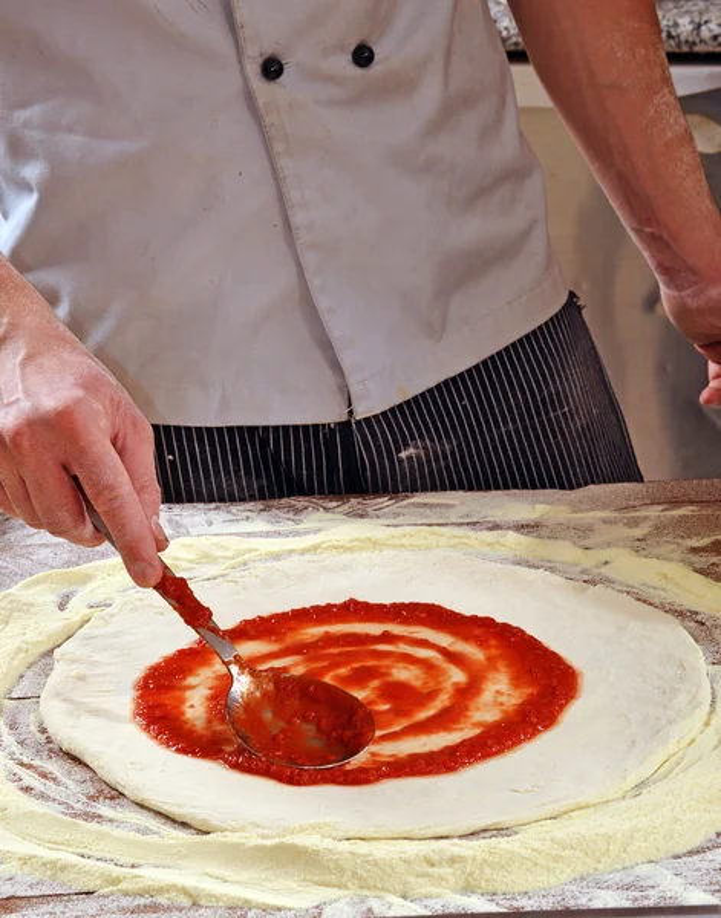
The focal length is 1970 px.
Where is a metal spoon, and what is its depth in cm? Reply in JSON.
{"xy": [270, 695], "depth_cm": 111.4}
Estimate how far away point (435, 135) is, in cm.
145.7
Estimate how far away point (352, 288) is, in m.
1.410
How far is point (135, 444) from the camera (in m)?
1.127
